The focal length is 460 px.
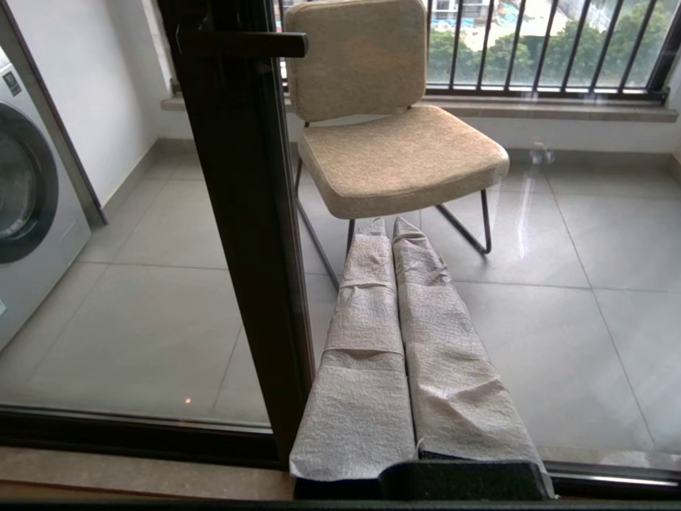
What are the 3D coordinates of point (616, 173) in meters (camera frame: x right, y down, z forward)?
(1.091, -0.322, 1.808)

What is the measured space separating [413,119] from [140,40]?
1.11 m

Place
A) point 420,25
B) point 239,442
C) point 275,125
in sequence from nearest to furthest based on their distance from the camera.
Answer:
point 275,125 < point 239,442 < point 420,25

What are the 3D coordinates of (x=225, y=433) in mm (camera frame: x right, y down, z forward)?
(-267, 417, 1085)

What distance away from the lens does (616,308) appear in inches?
53.93

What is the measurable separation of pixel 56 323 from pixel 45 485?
53.6 cm

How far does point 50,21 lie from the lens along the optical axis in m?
1.48

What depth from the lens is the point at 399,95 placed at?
1597 mm

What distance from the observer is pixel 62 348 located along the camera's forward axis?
1.38m

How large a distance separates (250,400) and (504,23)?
155.2cm

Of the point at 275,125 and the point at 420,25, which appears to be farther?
the point at 420,25

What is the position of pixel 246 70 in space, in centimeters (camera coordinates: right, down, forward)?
(-9.2, -18.3, 46.9)

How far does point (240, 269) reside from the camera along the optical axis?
65.3cm

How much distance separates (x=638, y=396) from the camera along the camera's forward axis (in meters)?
1.17

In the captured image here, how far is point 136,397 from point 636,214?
1.75 metres

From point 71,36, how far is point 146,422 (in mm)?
1278

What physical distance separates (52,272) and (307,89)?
1.00m

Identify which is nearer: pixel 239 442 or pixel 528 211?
pixel 239 442

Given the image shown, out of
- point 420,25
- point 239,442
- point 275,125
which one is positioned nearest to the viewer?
point 275,125

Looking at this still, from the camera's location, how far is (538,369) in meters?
1.25

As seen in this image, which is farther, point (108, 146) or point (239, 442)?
point (108, 146)

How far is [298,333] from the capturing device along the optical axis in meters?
0.75

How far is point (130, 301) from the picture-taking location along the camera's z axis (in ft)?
4.90
